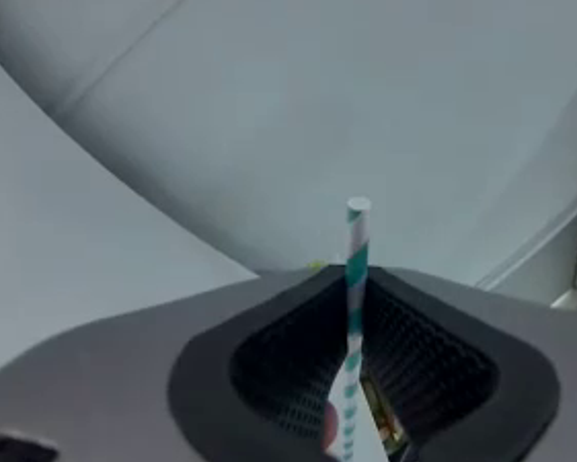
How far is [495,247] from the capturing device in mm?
1444

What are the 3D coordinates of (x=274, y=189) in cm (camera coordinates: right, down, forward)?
(-3.8, -10.2, 80.0)

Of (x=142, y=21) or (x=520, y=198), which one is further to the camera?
(x=520, y=198)

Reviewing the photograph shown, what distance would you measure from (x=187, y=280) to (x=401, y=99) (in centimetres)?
61.5

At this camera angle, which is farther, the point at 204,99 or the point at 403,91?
the point at 403,91

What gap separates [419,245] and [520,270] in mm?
2168

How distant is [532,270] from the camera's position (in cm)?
267.5

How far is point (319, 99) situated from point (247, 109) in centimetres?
16.0

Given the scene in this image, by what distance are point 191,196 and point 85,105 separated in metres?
0.313

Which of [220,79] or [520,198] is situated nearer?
[220,79]

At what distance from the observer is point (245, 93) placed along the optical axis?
598 millimetres

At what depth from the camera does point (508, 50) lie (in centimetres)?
60.5

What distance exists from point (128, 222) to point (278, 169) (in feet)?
1.176

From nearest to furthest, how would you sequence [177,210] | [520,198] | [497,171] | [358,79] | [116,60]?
[116,60] → [358,79] → [177,210] → [497,171] → [520,198]

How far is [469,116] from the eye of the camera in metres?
0.748

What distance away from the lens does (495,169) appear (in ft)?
3.157

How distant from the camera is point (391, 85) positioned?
63.6 centimetres

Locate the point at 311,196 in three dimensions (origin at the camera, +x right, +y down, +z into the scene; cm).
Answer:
(5.9, -9.2, 84.3)

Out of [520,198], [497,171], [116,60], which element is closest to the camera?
[116,60]

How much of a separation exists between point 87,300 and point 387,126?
2.300 ft

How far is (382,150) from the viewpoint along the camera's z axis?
0.778 meters

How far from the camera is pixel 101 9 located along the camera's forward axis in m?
0.430

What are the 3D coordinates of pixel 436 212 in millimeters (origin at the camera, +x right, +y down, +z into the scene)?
(526, -45, 1048)
